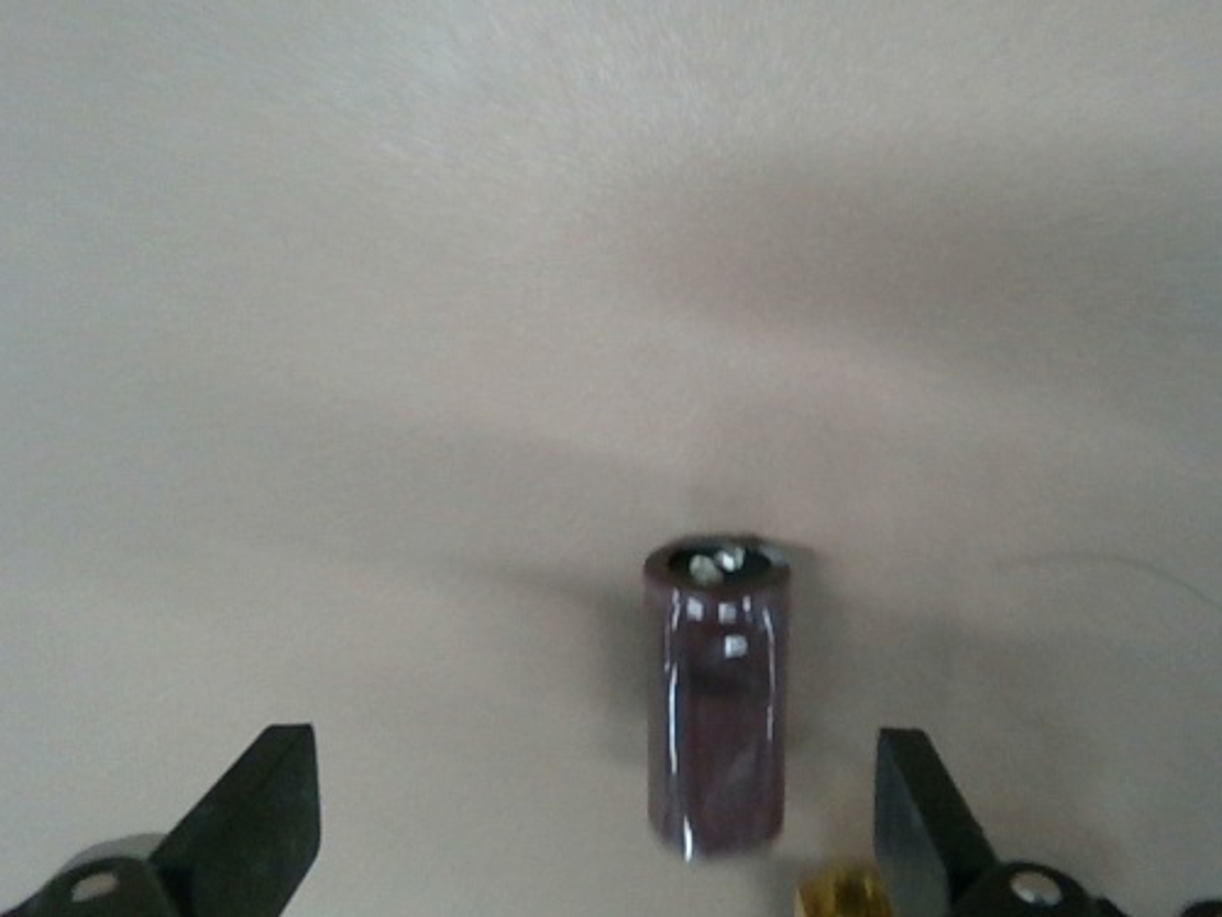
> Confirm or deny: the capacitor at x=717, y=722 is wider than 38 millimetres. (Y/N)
N
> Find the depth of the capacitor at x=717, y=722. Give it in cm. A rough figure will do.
19
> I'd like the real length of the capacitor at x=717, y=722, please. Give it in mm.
65
